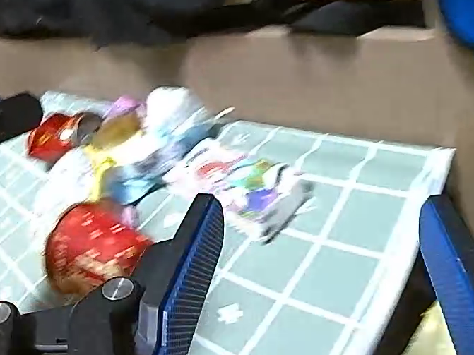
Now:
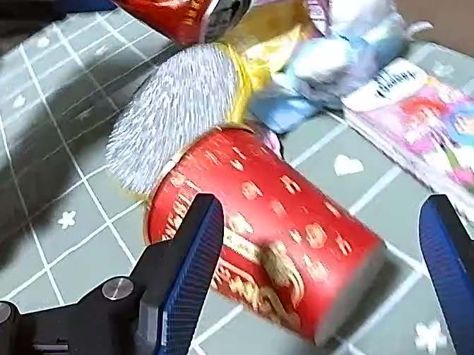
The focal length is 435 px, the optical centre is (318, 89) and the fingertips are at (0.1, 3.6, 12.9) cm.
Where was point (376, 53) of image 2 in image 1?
[184, 139]
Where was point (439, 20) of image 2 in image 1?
[238, 103]
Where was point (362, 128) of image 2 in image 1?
[179, 192]
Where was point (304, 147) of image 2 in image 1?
[149, 212]
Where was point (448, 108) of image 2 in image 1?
[229, 165]
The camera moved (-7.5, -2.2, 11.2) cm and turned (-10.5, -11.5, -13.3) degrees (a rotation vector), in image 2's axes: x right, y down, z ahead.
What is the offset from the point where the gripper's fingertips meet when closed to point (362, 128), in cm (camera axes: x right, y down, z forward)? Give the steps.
Match in image 1: (179, 192)
Lens distortion: too large to triangulate
Depth by eye ≈ 24.5 cm
Right of the camera = (x - centre x) × depth / focal length = (362 - 318) × 24.5 / 435 = 2.5 cm
Down from the camera = (y - centre y) × depth / focal length = (128 - 89) × 24.5 / 435 = 2.2 cm
Offset = (right, down, depth) - fingertips = (2.5, 2.2, 24.5) - (0.1, 3.6, 12.9) = (2.4, -1.4, 11.6) cm
Would closing now pinch that exact spot? no
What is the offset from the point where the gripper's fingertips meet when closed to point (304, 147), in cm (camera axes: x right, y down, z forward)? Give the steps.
Match in image 1: (149, 212)
Lens distortion: too large to triangulate
Depth by eye ≈ 25.3 cm
Right of the camera = (x - centre x) × depth / focal length = (304 - 318) × 25.3 / 435 = -0.8 cm
Down from the camera = (y - centre y) × depth / focal length = (147 - 89) × 25.3 / 435 = 3.4 cm
Offset = (right, down, depth) - fingertips = (-0.8, 3.4, 25.3) - (0.1, 3.6, 12.9) = (-0.9, -0.2, 12.4) cm
Would closing now pinch that exact spot? no
